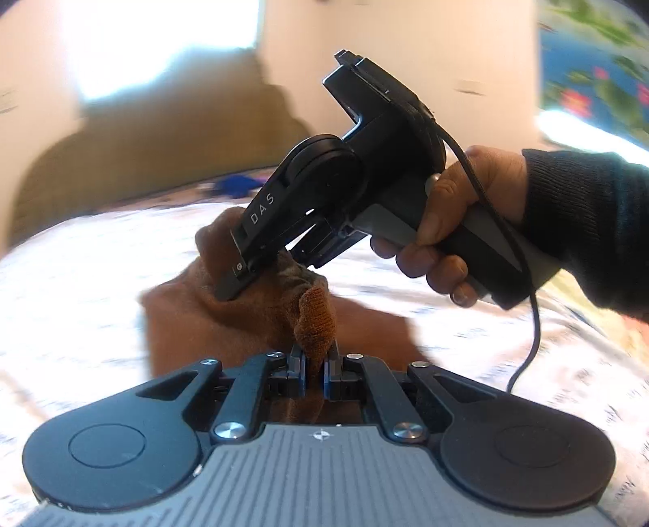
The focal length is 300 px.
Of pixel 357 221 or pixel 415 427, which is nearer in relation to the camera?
pixel 415 427

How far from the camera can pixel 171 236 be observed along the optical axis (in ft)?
1.80

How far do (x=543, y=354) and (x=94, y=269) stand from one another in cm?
66.5

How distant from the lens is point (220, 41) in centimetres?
116.2

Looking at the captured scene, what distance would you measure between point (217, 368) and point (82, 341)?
0.30 meters

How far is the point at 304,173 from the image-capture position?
0.452 ft

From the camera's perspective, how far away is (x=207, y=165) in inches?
53.86

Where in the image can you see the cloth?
[227, 315]

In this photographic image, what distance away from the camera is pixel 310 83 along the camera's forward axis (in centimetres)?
194.9

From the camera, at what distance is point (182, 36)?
98.0cm

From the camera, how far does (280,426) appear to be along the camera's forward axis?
62mm

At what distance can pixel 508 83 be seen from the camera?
144.6 cm

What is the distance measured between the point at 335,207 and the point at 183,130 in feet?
4.41

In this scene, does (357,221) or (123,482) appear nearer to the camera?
(123,482)

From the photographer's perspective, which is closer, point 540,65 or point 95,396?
point 95,396

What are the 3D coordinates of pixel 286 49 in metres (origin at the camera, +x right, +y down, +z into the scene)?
(-0.233, -1.532, 1.640)

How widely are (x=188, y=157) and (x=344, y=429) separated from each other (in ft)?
4.81

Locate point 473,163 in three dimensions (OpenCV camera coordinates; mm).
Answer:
(84, -60, 144)
